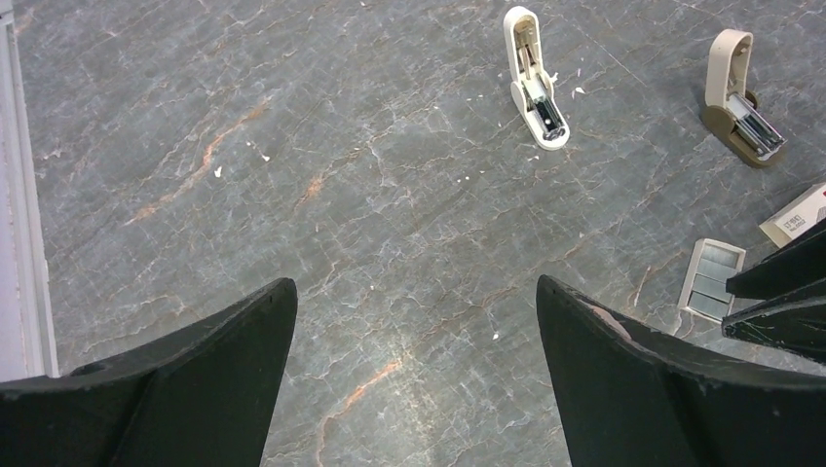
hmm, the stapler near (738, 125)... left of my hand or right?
right
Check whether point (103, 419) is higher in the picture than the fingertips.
no
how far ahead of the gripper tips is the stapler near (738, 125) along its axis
about 7.4 inches
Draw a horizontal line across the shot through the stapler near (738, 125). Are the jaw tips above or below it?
below
